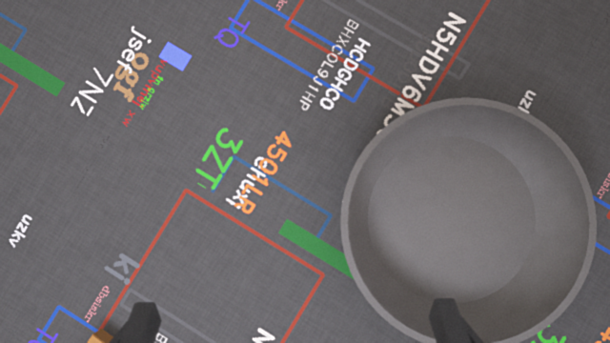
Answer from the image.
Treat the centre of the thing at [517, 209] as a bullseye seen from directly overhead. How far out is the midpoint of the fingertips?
roughly 81 mm
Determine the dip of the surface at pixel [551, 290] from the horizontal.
roughly 67 deg
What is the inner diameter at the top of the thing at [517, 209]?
roughly 115 mm
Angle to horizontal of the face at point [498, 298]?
roughly 43 deg
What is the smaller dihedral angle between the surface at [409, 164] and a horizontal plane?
roughly 0 deg
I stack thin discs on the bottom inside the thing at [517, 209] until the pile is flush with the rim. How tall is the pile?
roughly 22 mm
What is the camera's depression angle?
roughly 87 deg
